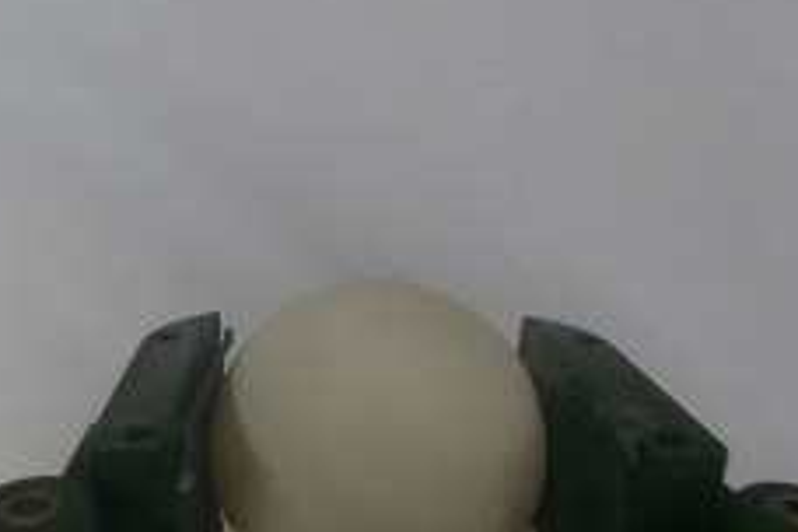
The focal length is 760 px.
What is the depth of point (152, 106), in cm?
19.5
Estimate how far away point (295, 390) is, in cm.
8.1
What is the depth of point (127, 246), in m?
0.179
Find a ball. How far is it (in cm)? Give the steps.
Pixel: (379, 435)
Edges: (211, 448), (544, 448)
Span in pixels = 544 - 211 = 333 px
Real span ≈ 3.7 cm
Depth = focal length · real span / span in pixels = 760 · 3.7 / 333 = 8.4 cm
